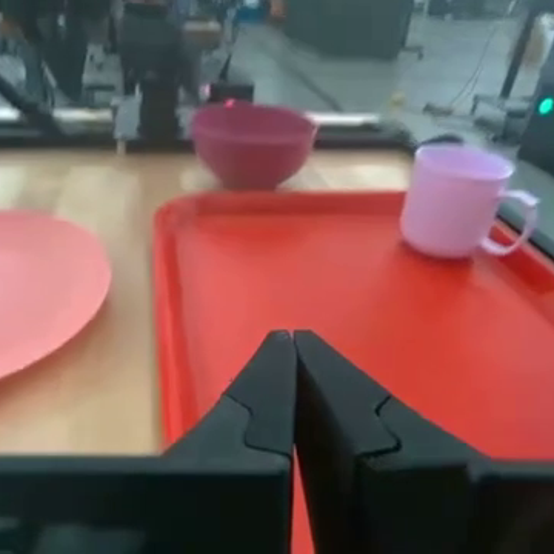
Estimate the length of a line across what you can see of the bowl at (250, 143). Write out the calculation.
Real span ~ 13.6 cm
Opposite edges: (192, 139), (308, 154)
Apparent span = sqrt((308 - 192)**2 + (154 - 139)**2) = 117 px
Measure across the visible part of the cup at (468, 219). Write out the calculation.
Real span ~ 10.8 cm
Opposite edges: (460, 258), (483, 151)
Apparent span = sqrt((483 - 460)**2 + (258 - 151)**2) = 109 px
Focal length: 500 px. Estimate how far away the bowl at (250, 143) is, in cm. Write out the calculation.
Distance from the camera = focal length * real span / apparent span = 500 * 13.6 / 117 = 58.1 cm
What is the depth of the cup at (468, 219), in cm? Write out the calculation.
Distance from the camera = focal length * real span / apparent span = 500 * 10.8 / 109 = 49.5 cm
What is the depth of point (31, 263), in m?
0.44
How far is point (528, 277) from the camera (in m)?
0.45
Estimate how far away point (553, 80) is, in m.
3.66
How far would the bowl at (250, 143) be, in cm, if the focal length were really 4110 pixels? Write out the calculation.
Distance from the camera = focal length * real span / apparent span = 4110 * 13.6 / 117 = 477.7 cm
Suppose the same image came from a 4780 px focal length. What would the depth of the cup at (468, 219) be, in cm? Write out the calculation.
Distance from the camera = focal length * real span / apparent span = 4780 * 10.8 / 109 = 473.6 cm
